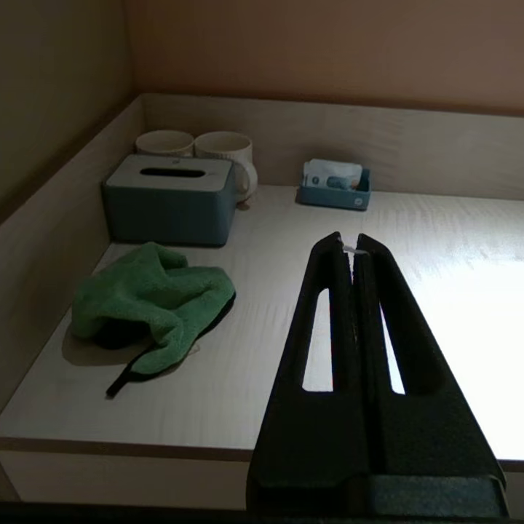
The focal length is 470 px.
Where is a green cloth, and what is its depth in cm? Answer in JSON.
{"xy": [164, 293], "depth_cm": 50.3}
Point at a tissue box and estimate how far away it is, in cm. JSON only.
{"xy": [325, 197], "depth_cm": 77.8}
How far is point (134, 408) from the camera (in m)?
0.441
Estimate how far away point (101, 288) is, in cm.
46.7
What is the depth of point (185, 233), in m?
0.650
